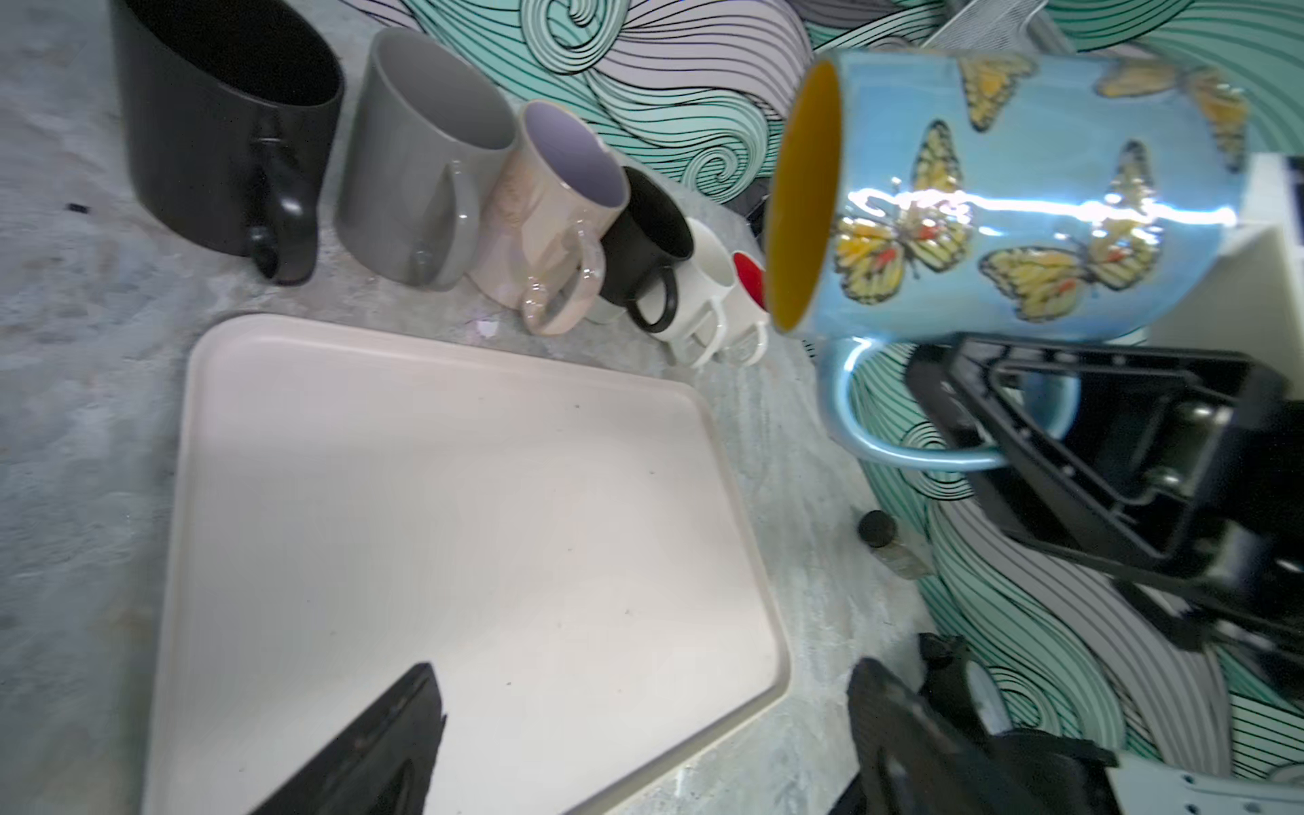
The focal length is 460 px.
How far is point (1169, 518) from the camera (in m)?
0.142
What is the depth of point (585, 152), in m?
0.344
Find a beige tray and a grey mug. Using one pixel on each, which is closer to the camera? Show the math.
Beige tray: pixel (477, 511), depth ≈ 28.0 cm
Grey mug: pixel (432, 142), depth ≈ 24.0 cm
Comparison: 24.0 < 28.0
Closer: grey mug
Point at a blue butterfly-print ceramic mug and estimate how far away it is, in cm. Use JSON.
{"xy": [998, 193], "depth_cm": 12.4}
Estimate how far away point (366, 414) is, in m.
0.263
